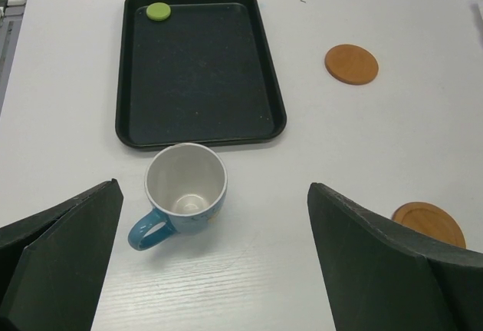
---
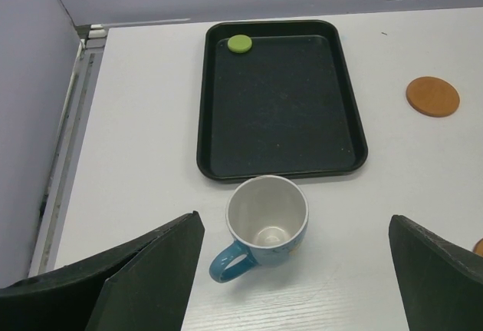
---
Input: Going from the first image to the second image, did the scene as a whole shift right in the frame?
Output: yes
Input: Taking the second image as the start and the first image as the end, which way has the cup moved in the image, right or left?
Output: left
